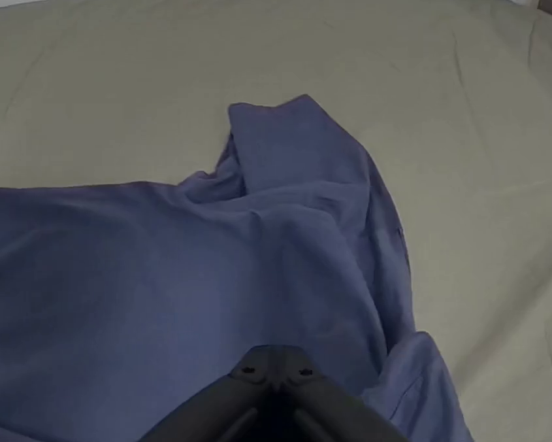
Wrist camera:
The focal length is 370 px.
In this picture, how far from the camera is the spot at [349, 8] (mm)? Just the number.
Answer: 614
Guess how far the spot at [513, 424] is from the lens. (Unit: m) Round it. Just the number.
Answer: 0.21
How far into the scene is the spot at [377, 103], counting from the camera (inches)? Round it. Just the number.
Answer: 17
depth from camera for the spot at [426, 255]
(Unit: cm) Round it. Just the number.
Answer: 30
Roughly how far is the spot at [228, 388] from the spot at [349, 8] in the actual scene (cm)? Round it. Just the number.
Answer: 70
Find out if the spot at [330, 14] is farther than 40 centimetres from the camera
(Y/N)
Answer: Y
